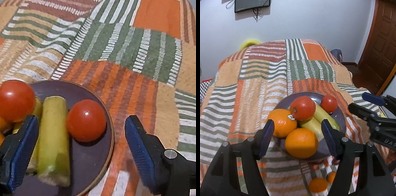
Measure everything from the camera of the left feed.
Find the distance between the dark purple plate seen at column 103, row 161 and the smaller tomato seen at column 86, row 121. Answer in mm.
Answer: Approximately 49 millimeters
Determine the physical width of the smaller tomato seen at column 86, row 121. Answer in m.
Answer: Approximately 0.046 meters
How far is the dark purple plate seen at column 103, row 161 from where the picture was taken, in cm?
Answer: Approximately 17.6 centimeters
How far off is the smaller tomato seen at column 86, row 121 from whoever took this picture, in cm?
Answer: Approximately 19.1 centimeters
